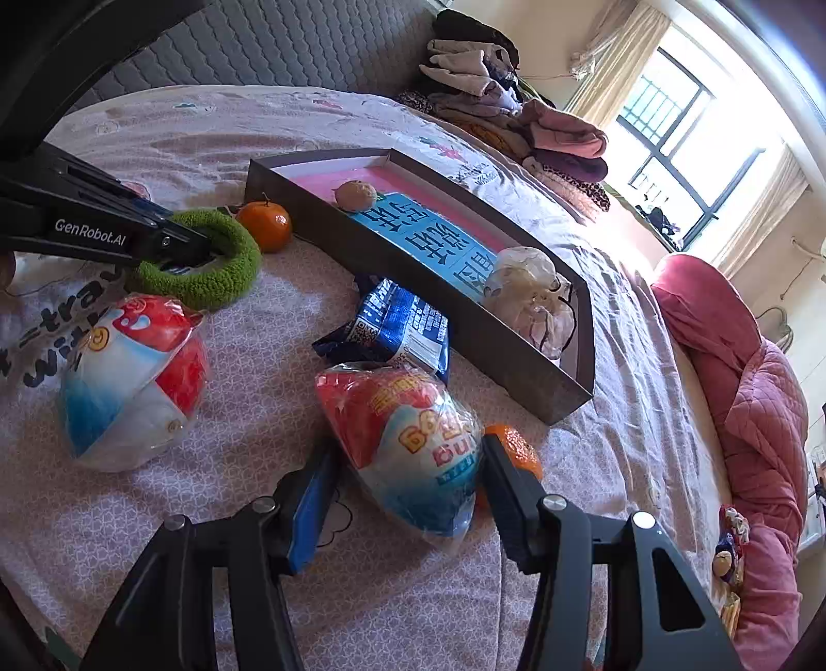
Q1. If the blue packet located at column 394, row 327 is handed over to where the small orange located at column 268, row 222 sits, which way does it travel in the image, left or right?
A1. left

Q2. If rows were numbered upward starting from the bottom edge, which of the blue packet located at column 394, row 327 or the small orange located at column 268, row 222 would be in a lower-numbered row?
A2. the blue packet

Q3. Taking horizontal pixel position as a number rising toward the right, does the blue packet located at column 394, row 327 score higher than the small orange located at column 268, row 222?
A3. yes

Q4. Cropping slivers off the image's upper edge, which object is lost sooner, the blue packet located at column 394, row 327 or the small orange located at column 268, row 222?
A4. the small orange

